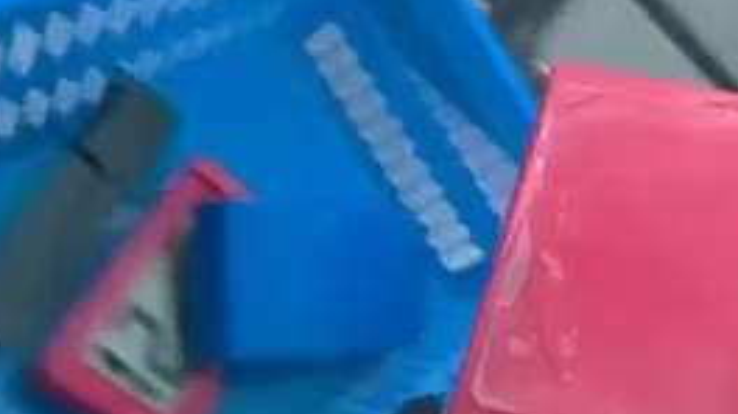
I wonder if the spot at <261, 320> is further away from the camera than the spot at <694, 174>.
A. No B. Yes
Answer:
B
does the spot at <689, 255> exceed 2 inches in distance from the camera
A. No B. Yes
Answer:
B
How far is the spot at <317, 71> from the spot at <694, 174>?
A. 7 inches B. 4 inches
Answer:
A
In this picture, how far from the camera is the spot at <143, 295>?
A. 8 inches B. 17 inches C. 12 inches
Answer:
A
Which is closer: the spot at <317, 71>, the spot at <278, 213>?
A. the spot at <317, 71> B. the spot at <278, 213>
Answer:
B
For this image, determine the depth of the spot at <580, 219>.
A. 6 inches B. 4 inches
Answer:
B
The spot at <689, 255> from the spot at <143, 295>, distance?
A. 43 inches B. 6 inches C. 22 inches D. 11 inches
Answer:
B
